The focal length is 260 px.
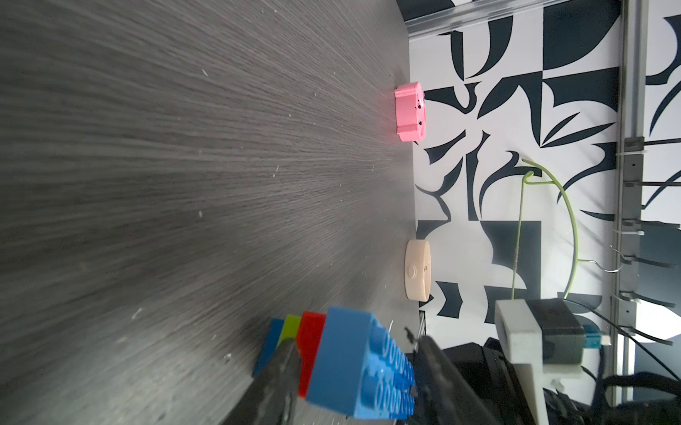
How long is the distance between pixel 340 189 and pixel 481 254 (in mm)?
557

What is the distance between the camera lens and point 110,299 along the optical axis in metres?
0.09

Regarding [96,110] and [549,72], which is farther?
[549,72]

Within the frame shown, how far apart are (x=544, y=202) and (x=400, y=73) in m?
0.44

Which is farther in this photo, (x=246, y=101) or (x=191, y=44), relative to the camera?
(x=246, y=101)

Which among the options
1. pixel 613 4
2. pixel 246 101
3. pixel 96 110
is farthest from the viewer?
pixel 613 4

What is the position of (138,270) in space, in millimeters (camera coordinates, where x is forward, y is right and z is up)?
(101, -75, -20)

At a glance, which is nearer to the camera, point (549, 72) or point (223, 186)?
point (223, 186)

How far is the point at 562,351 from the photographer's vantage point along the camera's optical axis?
0.16 meters

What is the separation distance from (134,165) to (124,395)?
0.08m

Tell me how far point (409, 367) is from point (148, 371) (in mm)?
117

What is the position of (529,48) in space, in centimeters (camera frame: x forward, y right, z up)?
(56.9, 43.7, 35.7)

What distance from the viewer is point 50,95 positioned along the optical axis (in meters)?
0.08

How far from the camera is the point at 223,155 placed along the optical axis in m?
0.14

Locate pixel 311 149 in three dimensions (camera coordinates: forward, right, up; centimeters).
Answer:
(21.4, -2.3, 4.9)

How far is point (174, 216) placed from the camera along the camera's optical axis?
0.11 meters

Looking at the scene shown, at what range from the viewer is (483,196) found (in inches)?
25.35

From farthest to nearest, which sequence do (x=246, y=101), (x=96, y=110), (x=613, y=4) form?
1. (x=613, y=4)
2. (x=246, y=101)
3. (x=96, y=110)

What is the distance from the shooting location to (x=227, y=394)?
138 millimetres

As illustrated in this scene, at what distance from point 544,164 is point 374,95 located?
47.6cm

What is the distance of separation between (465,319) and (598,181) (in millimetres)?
435

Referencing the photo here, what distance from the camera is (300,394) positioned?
0.12 m

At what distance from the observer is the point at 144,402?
4.08 inches
